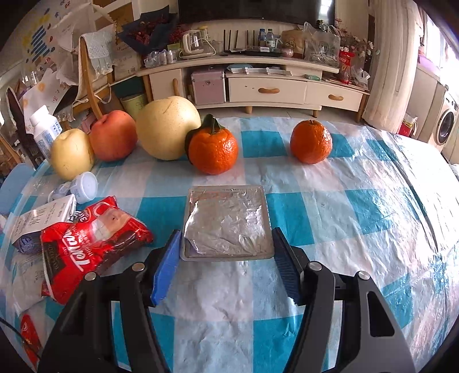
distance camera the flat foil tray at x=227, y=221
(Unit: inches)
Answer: I'd estimate 5 inches.
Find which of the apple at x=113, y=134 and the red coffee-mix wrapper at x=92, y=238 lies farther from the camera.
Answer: Farther: the apple
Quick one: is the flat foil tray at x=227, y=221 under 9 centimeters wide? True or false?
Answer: true
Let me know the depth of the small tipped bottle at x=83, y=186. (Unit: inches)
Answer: Roughly 6 inches.
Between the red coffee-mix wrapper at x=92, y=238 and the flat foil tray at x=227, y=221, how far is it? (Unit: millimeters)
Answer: Roughly 117 millimeters.
